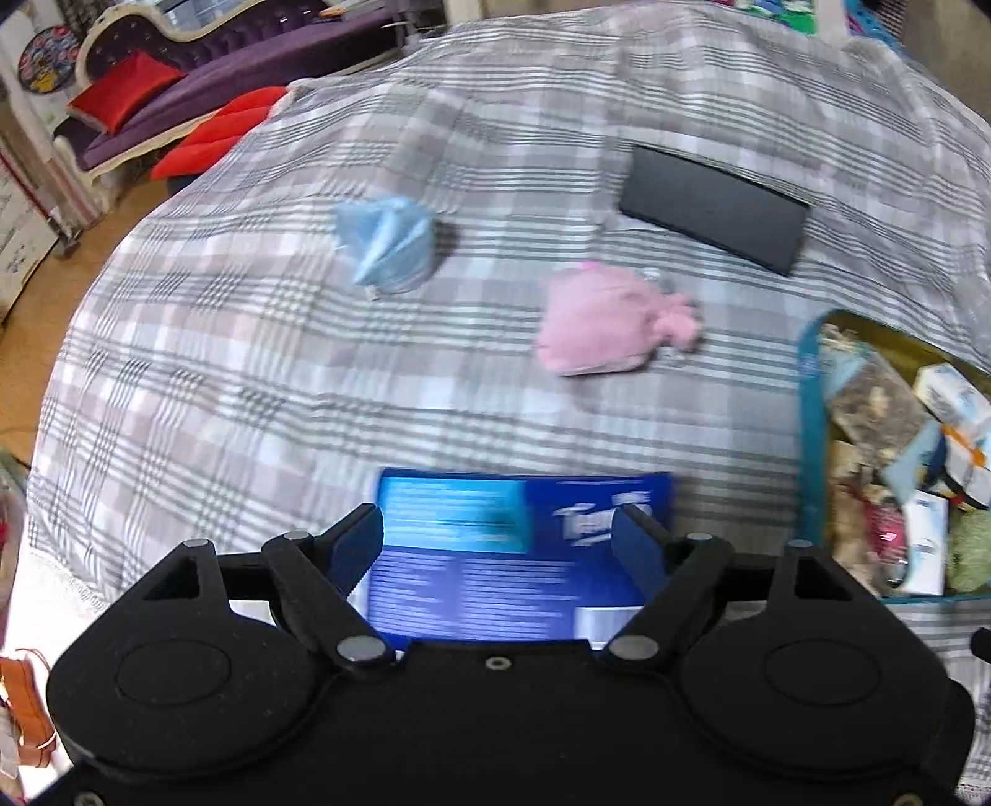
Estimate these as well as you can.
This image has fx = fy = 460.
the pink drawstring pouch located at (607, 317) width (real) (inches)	2.7
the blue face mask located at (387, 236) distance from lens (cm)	34.1
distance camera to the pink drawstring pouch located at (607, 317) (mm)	275
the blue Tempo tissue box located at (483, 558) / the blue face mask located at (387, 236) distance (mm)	256
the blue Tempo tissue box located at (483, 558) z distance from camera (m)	0.211
